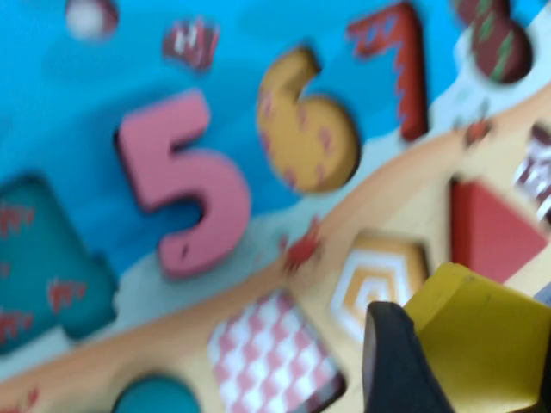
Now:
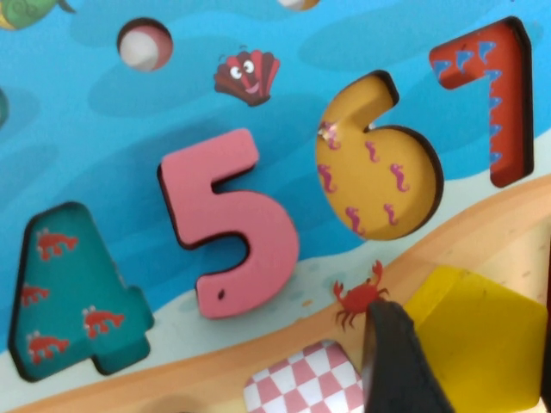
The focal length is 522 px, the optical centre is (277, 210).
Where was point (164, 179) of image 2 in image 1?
[123, 142]
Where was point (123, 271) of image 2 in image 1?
[83, 238]
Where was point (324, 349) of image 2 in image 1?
[275, 299]
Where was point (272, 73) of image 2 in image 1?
[213, 42]
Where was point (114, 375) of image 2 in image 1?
[83, 343]
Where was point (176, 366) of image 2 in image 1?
[143, 326]
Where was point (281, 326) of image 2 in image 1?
[237, 279]
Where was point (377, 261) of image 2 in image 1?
[314, 216]
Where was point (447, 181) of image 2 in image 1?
[365, 142]
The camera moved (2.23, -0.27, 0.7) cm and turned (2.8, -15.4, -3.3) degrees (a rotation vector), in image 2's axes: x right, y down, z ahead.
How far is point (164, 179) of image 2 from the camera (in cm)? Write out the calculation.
Match in image 1: (123, 142)
Lens distortion: small
Corrected for the turn = (123, 142) rotated by (-2.8, 15.4, 3.3) degrees = (271, 166)
Shift in x = 271 - 164 = 107 px
Pixels from centre = 271 - 277 = -6 px
Depth = (focal length * move right - pixels from centre * move ahead) / shift = (522 * 2.23 - (-6) * 0.7) / 107 = (1164.06 - (-4.2)) / 107 = 1168.26 / 107 = 10.9 cm
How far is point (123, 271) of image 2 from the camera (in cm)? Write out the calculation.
Match in image 1: (83, 238)
Lens distortion: small
Corrected for the turn = (83, 238) rotated by (-2.8, 15.4, 3.3) degrees = (229, 255)
Shift in x = 229 - 123 = 106 px
Pixels from centre = 229 - 277 = -48 px
Depth = (focal length * move right - pixels from centre * move ahead) / shift = (522 * 2.23 - (-48) * 0.7) / 106 = (1164.06 - (-33.6)) / 106 = 1197.66 / 106 = 11.3 cm
